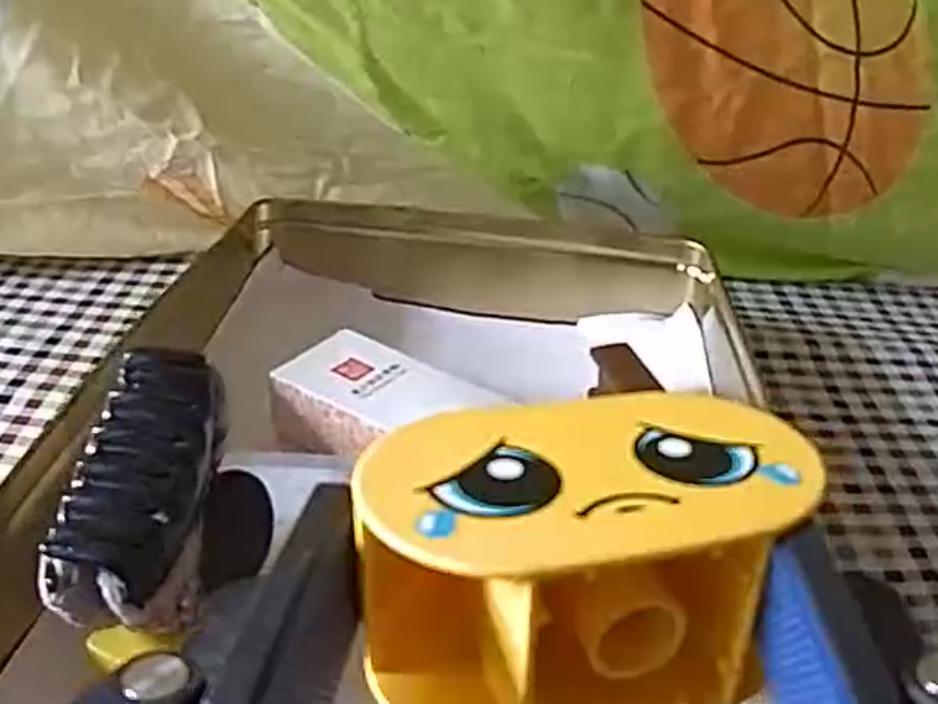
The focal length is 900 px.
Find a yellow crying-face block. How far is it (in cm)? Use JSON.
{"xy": [556, 567], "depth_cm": 9.4}
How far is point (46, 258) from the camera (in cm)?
40.4
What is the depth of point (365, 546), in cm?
10.1
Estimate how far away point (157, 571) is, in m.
0.150
